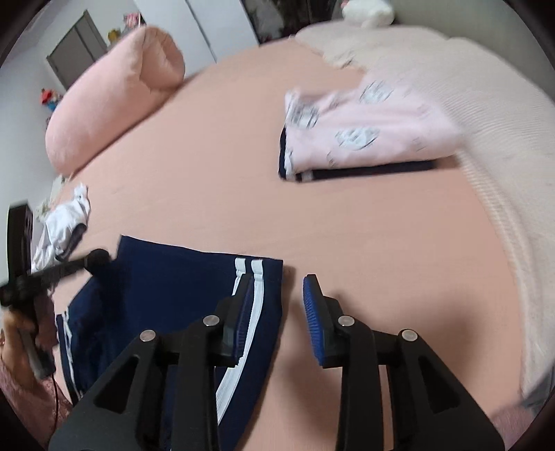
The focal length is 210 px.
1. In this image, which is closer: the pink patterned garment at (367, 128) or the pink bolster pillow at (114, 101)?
The pink patterned garment.
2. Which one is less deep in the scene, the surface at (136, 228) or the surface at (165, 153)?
The surface at (136, 228).
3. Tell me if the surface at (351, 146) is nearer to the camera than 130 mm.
No.
